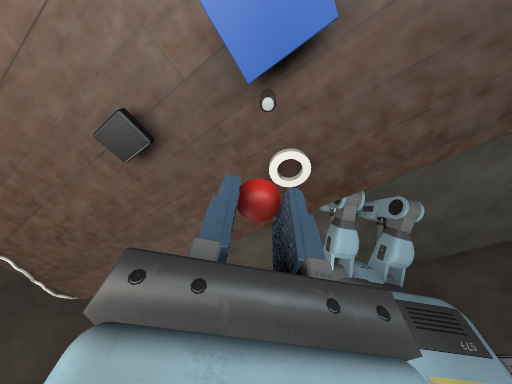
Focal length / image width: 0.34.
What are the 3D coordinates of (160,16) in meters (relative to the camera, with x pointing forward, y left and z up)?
(0.373, 0.187, 0.344)

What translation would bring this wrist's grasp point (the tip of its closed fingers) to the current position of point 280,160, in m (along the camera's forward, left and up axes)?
(0.400, -0.067, 0.096)

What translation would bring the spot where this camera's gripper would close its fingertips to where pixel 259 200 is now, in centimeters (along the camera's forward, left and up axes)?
(-1.2, -0.1, 0.2)

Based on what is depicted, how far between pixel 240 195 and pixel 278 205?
0.026 meters

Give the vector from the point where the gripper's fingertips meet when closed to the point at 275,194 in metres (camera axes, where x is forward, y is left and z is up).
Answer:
(-0.009, -0.011, 0.006)

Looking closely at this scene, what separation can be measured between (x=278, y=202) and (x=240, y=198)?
0.025 m

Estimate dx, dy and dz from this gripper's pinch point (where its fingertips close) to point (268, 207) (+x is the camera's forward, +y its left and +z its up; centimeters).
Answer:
(-0.9, -0.6, -0.2)

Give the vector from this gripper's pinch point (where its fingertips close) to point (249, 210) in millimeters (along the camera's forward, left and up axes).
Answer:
(-8, 6, -4)

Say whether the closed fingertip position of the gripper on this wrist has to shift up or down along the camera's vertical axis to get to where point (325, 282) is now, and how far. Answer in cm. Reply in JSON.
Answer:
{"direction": "down", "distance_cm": 2.4}

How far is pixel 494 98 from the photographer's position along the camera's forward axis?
16.91 inches

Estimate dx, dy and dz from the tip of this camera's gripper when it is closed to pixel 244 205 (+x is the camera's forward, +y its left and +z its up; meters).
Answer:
(-0.008, 0.009, -0.001)

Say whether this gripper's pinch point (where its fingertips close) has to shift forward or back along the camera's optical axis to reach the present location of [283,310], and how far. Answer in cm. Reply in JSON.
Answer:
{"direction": "back", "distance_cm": 7.4}

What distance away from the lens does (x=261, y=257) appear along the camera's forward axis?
2.192 metres

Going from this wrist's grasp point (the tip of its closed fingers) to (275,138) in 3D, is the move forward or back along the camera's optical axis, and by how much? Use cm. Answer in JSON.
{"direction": "forward", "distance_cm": 38.1}

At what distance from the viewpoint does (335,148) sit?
52.1 cm

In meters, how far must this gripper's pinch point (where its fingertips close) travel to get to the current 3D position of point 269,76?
0.397

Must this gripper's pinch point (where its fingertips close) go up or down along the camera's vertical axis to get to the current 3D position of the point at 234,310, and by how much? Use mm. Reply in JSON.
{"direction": "down", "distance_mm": 26}

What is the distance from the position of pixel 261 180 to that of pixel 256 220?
2.8cm

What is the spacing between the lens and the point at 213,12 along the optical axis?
0.318 meters

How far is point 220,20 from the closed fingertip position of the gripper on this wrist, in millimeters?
362
